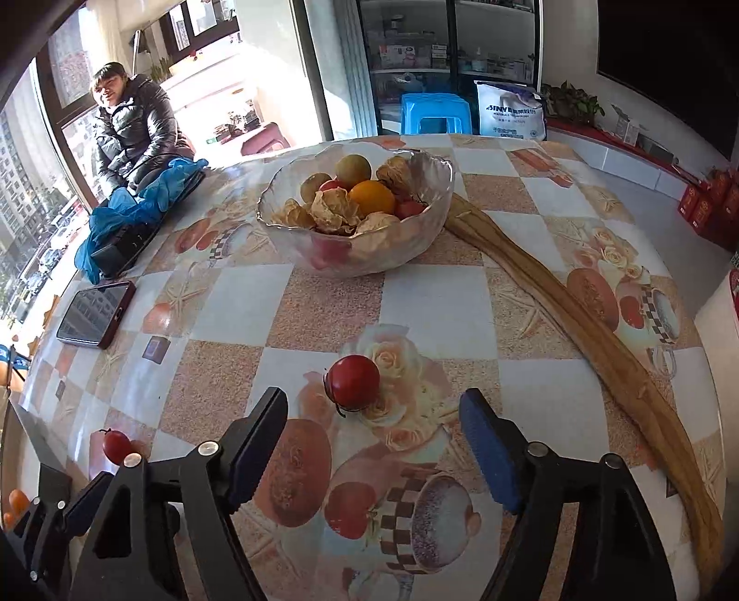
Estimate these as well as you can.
distance between the long wooden board at (601, 342) and the spot at pixel (383, 407) = 12.2 cm
the spot at pixel (297, 138) to the spot at pixel (535, 191) dist = 121.9 cm
the long wooden board at (601, 342) distance from viewpoint = 11.7 cm
the spot at pixel (507, 448) depth value = 7.1 cm
depth of the spot at pixel (467, 371) = 13.1 cm
more remote of the spot at pixel (535, 191) and the spot at pixel (297, 138) = the spot at pixel (297, 138)
the spot at pixel (541, 451) depth = 6.7 cm
the spot at pixel (349, 131) depth value = 112.6 cm
